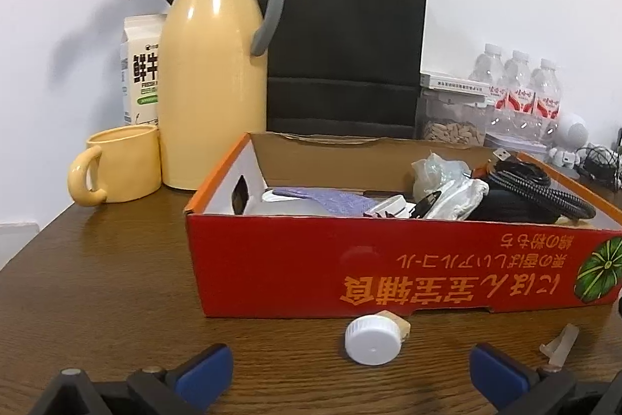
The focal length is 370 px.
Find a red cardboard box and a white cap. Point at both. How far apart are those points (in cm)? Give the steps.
Red cardboard box: at (255, 266), depth ≈ 20.5 cm
White cap: at (372, 336), depth ≈ 18.5 cm
Gap in the image plane ≈ 7.3 cm
Depth gap = 20.5 - 18.5 = 2.0 cm
Straight-line distance = √(gap in the image plane² + depth gap²) = √(7.3² + 2.0²) = 7.6 cm
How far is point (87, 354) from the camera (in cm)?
17.9
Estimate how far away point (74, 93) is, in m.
0.540
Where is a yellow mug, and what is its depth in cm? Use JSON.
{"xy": [122, 158], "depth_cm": 35.8}
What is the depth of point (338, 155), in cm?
40.7
